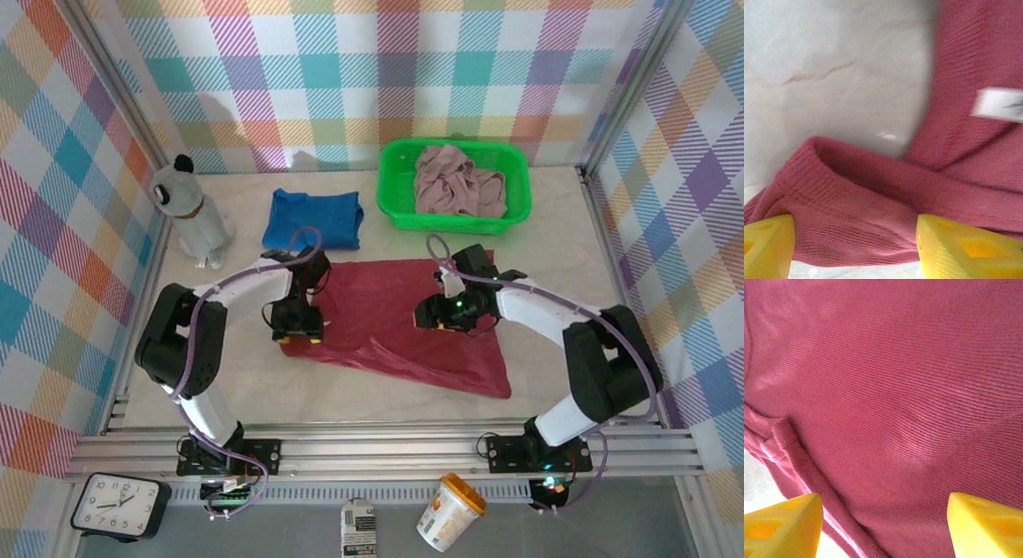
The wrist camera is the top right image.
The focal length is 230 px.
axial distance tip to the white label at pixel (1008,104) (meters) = 0.015
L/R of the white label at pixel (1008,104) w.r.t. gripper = right
